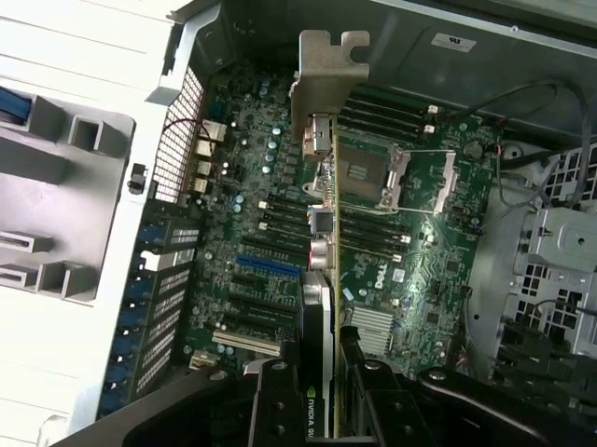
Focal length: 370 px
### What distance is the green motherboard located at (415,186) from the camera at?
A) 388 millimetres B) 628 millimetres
A

